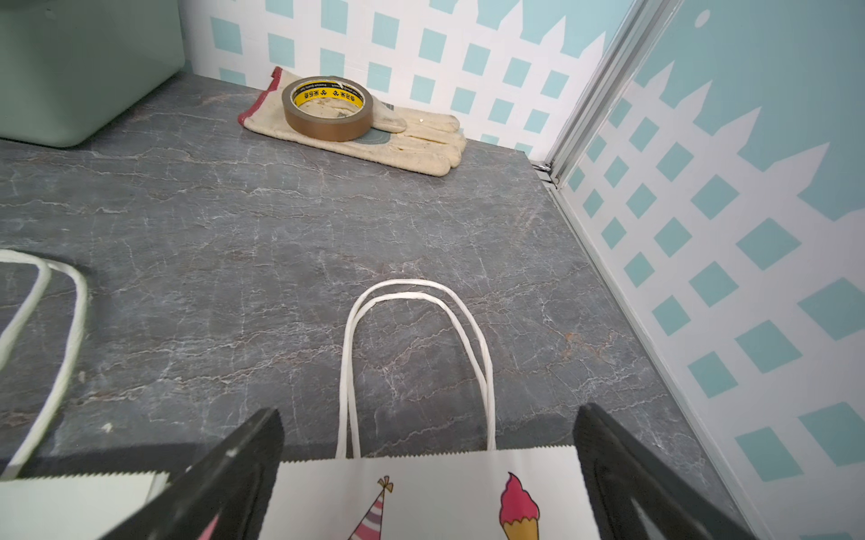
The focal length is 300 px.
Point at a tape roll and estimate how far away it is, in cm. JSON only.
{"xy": [347, 128], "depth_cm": 32.8}
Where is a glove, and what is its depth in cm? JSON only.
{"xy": [412, 139], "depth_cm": 38.3}
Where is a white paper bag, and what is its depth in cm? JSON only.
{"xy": [493, 493], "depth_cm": 14.5}
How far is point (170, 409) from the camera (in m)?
0.148
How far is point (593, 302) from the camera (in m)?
0.286
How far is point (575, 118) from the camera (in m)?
0.457
